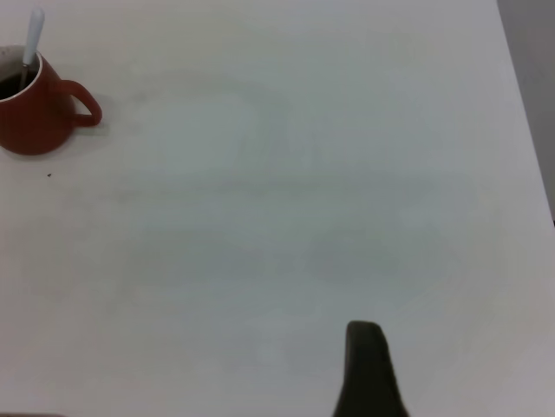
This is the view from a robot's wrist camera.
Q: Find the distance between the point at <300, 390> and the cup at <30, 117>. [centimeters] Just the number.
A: 37.3
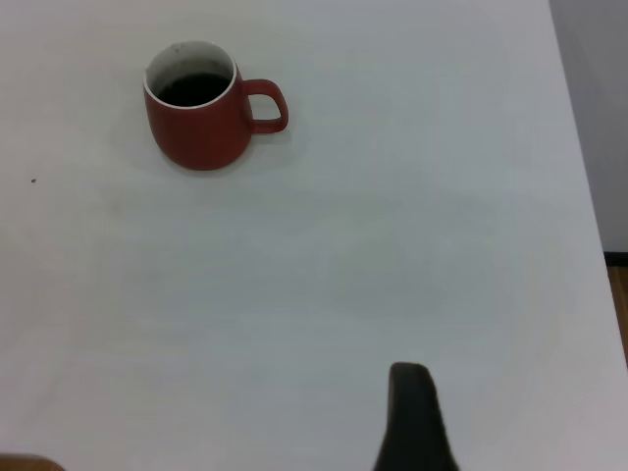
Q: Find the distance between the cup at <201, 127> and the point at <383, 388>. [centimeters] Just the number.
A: 26.9
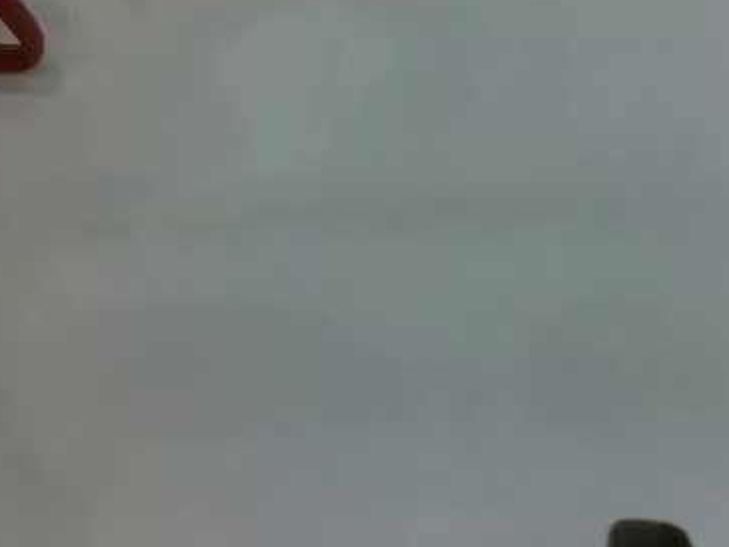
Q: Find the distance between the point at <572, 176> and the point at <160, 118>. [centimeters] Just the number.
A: 20.0
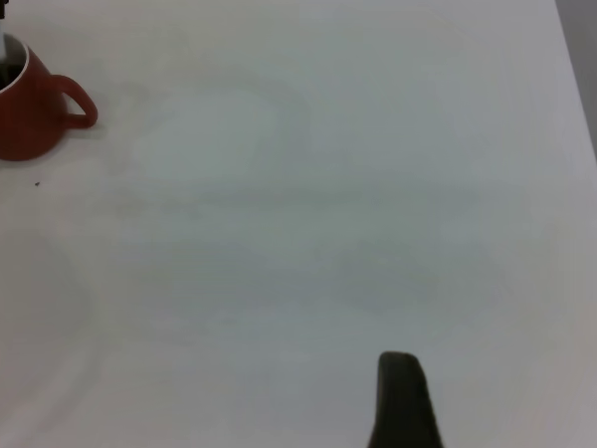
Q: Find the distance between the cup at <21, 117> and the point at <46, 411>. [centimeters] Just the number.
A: 25.3
